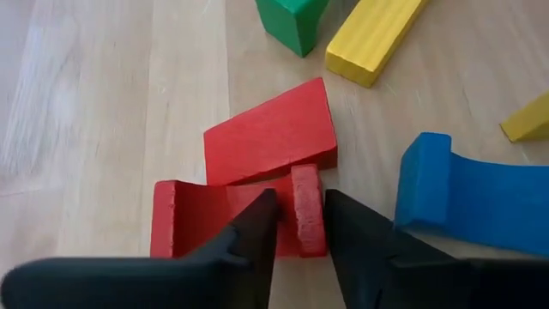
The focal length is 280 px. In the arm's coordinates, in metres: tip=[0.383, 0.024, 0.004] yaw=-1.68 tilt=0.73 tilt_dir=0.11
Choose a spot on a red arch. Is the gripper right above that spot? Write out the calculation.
Red arch: pixel (306, 210)
Where the gripper would land: (302, 205)
Offset right in the picture: about 0.004 m
Offset up in the picture: about -0.006 m
Picture right, in the arm's axes = (cos(yaw), sin(yaw)) = (cos(-1.68), sin(-1.68)) = (-0.109, -0.994)
Picture up, in the arm's axes = (-sin(yaw), cos(yaw)) = (0.994, -0.109)
Move = offset right * picture right + offset up * picture up = 0.004 * (-0.109, -0.994) + (-0.006) * (0.994, -0.109) = (-0.006, -0.003) m
New position = tip + move = (0.383, 0.024) + (-0.006, -0.003) = (0.377, 0.021) m
Length of the move = sqrt((-0.006)^2 + (-0.003)^2) = 0.007 m
Lined up (within 0.02 m)? 0.007 < 0.02, so yes
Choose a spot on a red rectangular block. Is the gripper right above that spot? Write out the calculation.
Red rectangular block: pixel (270, 133)
Where the gripper would land: (302, 205)
Offset right in the picture: about -0.011 m
Offset up in the picture: about 0.027 m
Picture right, in the arm's axes = (cos(yaw), sin(yaw)) = (cos(-1.68), sin(-1.68)) = (-0.109, -0.994)
Picture up, in the arm's axes = (-sin(yaw), cos(yaw)) = (0.994, -0.109)
Move = offset right * picture right + offset up * picture up = -0.011 * (-0.109, -0.994) + 0.027 * (0.994, -0.109) = (0.028, 0.008) m
New position = tip + move = (0.383, 0.024) + (0.028, 0.008) = (0.411, 0.032) m
Length of the move = sqrt(0.028^2 + 0.008^2) = 0.029 m
Lined up (within 0.02 m)? 0.029 >= 0.02, so no
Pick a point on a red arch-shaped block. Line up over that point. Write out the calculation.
Red arch-shaped block: pixel (193, 218)
Where the gripper would land: (302, 205)
Offset right in the picture: about -0.040 m
Offset up in the picture: about -0.006 m
Picture right, in the arm's axes = (cos(yaw), sin(yaw)) = (cos(-1.68), sin(-1.68)) = (-0.109, -0.994)
Picture up, in the arm's axes = (-sin(yaw), cos(yaw)) = (0.994, -0.109)
Move = offset right * picture right + offset up * picture up = -0.040 * (-0.109, -0.994) + (-0.006) * (0.994, -0.109) = (-0.002, 0.040) m
New position = tip + move = (0.383, 0.024) + (-0.002, 0.040) = (0.381, 0.064) m
Length of the move = sqrt((-0.002)^2 + 0.040^2) = 0.040 m
Lined up to begin with (within 0.02 m)? 0.040 >= 0.02, so no
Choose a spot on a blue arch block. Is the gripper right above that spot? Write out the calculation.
Blue arch block: pixel (464, 193)
Where the gripper would land: (302, 205)
Offset right in the picture: about 0.057 m
Offset up in the picture: about 0.001 m
Picture right, in the arm's axes = (cos(yaw), sin(yaw)) = (cos(-1.68), sin(-1.68)) = (-0.109, -0.994)
Picture up, in the arm's axes = (-sin(yaw), cos(yaw)) = (0.994, -0.109)
Move = offset right * picture right + offset up * picture up = 0.057 * (-0.109, -0.994) + 0.001 * (0.994, -0.109) = (-0.005, -0.057) m
New position = tip + move = (0.383, 0.024) + (-0.005, -0.057) = (0.378, -0.033) m
Length of the move = sqrt((-0.005)^2 + (-0.057)^2) = 0.057 m
Lined up (within 0.02 m)? 0.057 >= 0.02, so no
